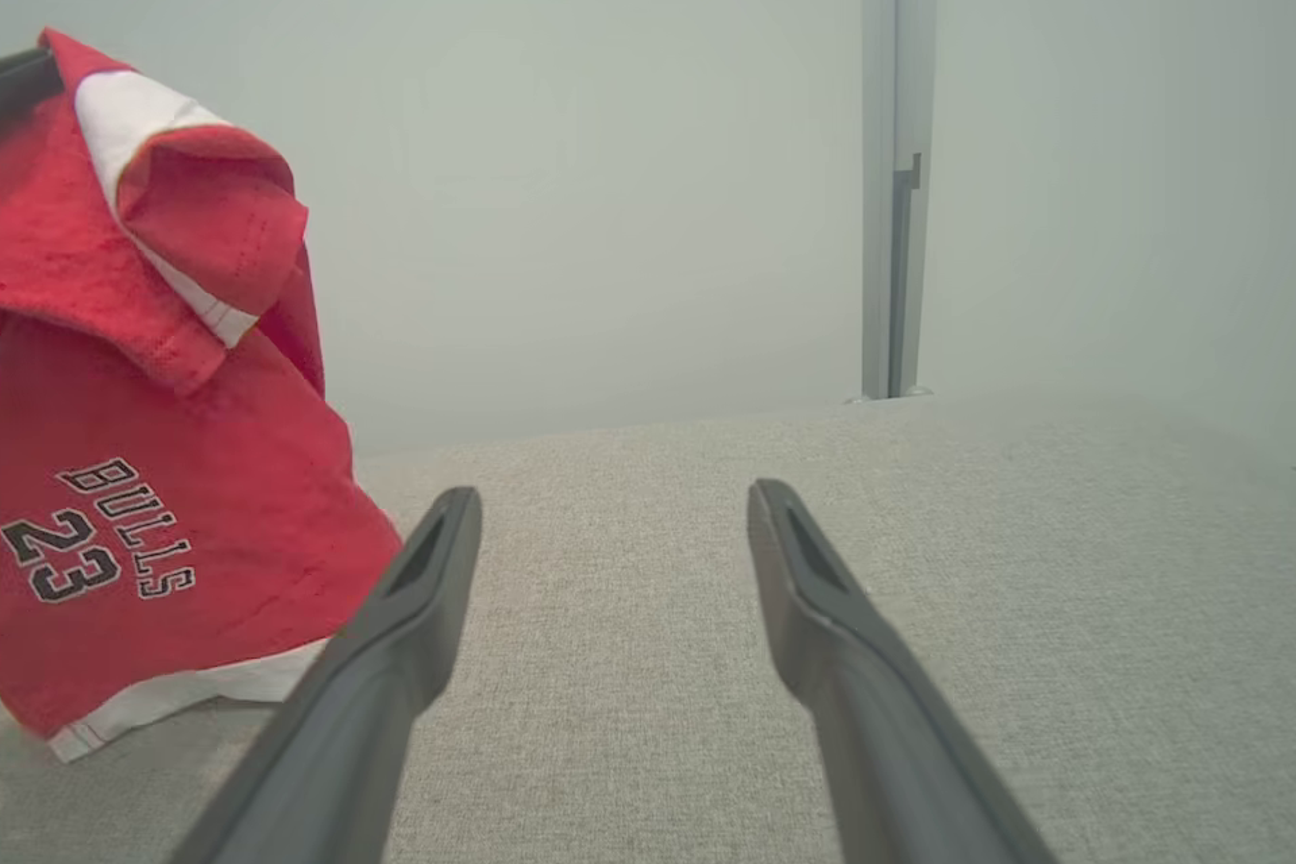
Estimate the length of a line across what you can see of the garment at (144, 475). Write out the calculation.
True size: about 22.7 cm
Edge pixels: (38, 105), (208, 698)
Size in the image = sqrt((208 - 38)^2 + (698 - 105)^2) = 617 px
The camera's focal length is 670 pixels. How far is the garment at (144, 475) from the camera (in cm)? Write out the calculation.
Distance = focal length * true size / size in the image = 670 * 22.7 / 617 = 24.6 cm
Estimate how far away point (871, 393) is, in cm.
78.0
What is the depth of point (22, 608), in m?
0.242
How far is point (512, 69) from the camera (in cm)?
65.6
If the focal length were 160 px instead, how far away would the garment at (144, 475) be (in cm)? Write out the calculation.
Distance = focal length * true size / size in the image = 160 * 22.7 / 617 = 5.9 cm
